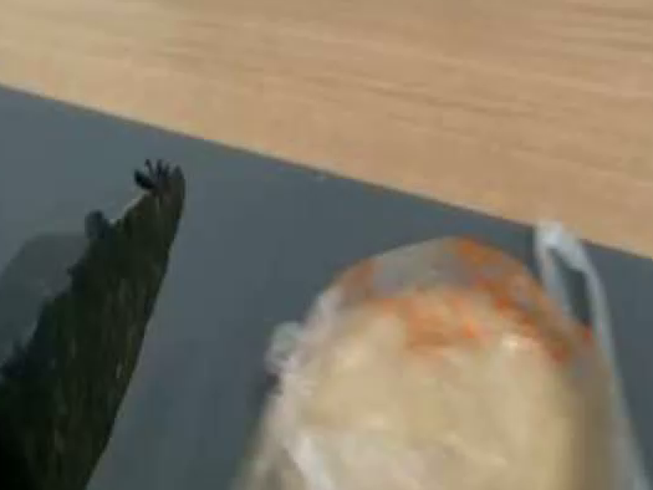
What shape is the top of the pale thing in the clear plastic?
Its top is rounded, like a dome.

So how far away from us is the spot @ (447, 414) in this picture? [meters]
0.111 m.

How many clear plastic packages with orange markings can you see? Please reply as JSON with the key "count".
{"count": 1}

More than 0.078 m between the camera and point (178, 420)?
Yes.

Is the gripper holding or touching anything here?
It's hard to tell, as the dark piece at the left edge doesn't clearly touch anything.

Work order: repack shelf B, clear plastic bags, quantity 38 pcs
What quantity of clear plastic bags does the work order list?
38 pcs

